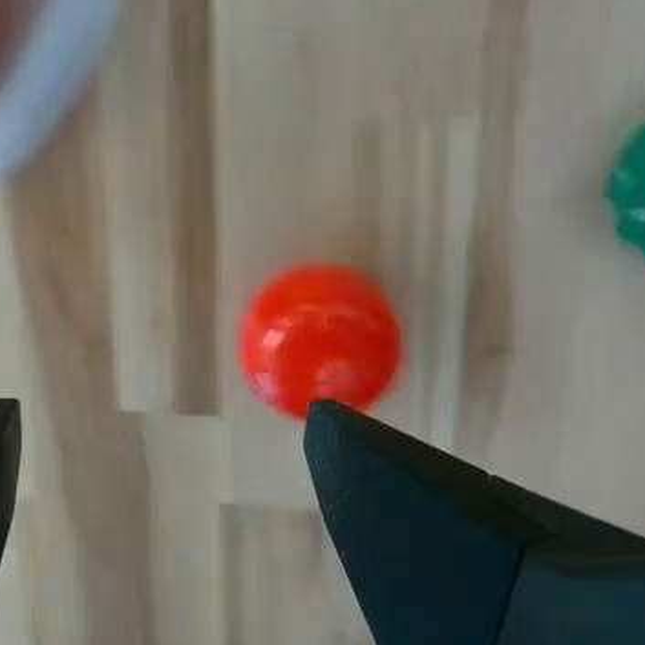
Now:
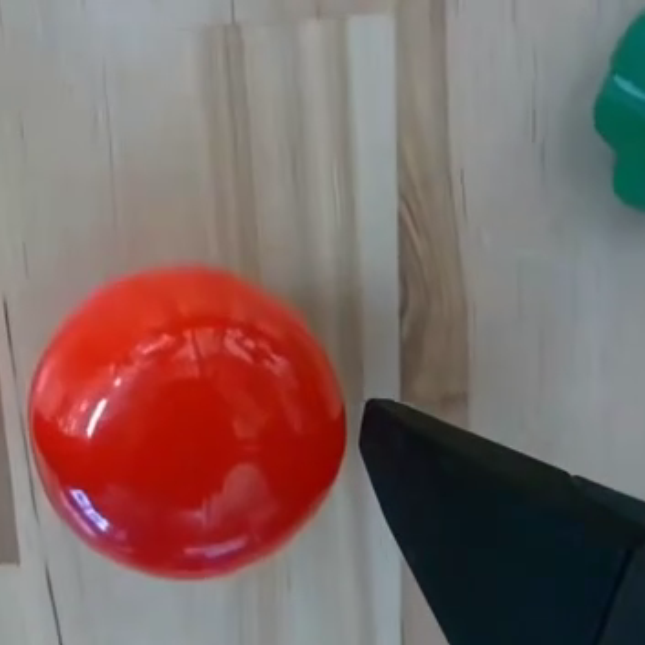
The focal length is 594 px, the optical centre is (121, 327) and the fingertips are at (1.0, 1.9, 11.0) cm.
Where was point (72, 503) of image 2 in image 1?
[255, 381]
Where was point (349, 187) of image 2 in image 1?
[439, 220]
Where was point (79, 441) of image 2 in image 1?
[261, 352]
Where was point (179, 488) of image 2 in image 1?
[316, 374]
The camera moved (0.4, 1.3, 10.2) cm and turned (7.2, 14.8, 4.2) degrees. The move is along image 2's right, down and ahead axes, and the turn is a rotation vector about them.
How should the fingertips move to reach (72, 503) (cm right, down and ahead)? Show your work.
Same point in image 1: (255, 381)
Lens distortion: small
With the camera's turn undone = (255, 381) rotated by (-7.2, -14.8, -4.2) degrees = (107, 451)
Shift in y = 451 - 503 = -52 px
Pixels from centre = 451 - 327 = 124 px
Depth = (focal length * move down - pixels from centre * move ahead) / shift = (594 * 1.3 - 124 * 10.2) / (-52) = (772.2 - 1264.8) / (-52) = -492.6 / (-52) = 9.5 cm
Right of the camera = (x - centre x) * depth / focal length = (72 - 121) * 9.5 / 594 = -0.8 cm
Down from the camera = (y - centre y) * depth / focal length = (503 - 327) * 9.5 / 594 = 2.8 cm
Offset = (right, down, depth) - fingertips = (-0.8, 2.8, 9.5) - (1.0, 1.9, 11.0) = (-1.8, 0.9, -1.5) cm
Is that point where the fingertips would close? yes
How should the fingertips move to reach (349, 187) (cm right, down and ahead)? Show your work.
Same point in image 1: (439, 220)
Lens distortion: small
With the camera's turn undone = (439, 220) rotated by (-7.2, -14.8, -4.2) degrees = (254, 287)
Shift in y = 287 - 187 = 100 px
Pixels from centre = 287 - 327 = -40 px
Depth = (focal length * move down - pixels from centre * move ahead) / shift = (594 * 1.3 - (-40) * 10.2) / 100 = (772.2 - (-408)) / 100 = 1180.2 / 100 = 11.8 cm
Right of the camera = (x - centre x) * depth / focal length = (349 - 121) * 11.8 / 594 = 4.5 cm
Down from the camera = (y - centre y) * depth / focal length = (187 - 327) * 11.8 / 594 = -2.8 cm
Offset = (right, down, depth) - fingertips = (4.5, -2.8, 11.8) - (1.0, 1.9, 11.0) = (3.5, -4.7, 0.8) cm
Is that point where the fingertips would close? no
